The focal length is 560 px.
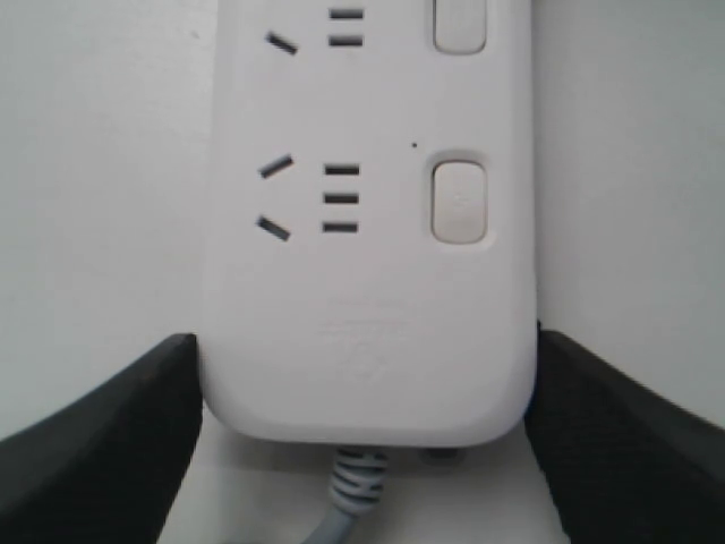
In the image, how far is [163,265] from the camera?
5.81 inches

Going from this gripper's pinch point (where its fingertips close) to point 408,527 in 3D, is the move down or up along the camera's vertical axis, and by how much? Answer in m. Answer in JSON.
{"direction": "down", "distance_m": 0.036}

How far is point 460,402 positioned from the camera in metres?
0.108

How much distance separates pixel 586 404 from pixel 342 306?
0.155 feet

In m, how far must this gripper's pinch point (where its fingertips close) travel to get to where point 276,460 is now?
0.036

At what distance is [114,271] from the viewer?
14.8 cm

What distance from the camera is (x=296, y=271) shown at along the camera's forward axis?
113mm

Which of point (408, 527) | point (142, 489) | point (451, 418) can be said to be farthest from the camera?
point (408, 527)

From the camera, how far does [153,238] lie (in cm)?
14.9

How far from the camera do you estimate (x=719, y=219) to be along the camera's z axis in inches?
5.68

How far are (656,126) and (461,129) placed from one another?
66 millimetres

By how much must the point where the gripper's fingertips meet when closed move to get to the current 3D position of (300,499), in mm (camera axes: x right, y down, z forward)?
(-16, 30, 18)

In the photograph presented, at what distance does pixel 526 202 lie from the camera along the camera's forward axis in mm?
115

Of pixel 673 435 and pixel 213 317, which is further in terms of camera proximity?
pixel 213 317

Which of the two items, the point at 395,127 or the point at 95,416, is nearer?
the point at 95,416

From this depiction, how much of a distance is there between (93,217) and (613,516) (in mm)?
136

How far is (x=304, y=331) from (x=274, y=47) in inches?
2.43

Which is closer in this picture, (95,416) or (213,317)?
(95,416)

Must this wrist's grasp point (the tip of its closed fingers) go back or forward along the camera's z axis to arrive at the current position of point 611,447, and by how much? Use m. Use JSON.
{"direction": "back", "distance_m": 0.030}

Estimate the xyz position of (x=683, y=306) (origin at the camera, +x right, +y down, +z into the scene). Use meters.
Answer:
(0.081, 0.015, 0.142)

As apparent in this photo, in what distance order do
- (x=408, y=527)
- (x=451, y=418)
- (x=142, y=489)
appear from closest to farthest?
(x=142, y=489), (x=451, y=418), (x=408, y=527)

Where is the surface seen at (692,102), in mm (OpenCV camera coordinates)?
(88, -38, 149)

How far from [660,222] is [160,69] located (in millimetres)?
140

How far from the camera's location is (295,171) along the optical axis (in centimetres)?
11.7

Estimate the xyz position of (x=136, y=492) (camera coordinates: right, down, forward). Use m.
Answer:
(-0.031, 0.034, 0.078)

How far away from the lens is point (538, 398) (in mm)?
104

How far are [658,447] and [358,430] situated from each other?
52 millimetres
